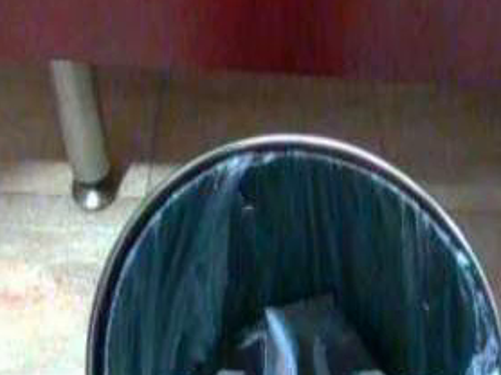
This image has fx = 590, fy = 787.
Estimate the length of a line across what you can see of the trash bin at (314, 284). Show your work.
Actual span ≈ 22.0 cm
Opposite edges: (98, 293), (484, 277)
Apparent span = √((484 - 98)² + (293 - 277)²) = 386 px
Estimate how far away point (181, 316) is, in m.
0.403
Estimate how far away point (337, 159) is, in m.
0.384
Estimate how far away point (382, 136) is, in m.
0.778
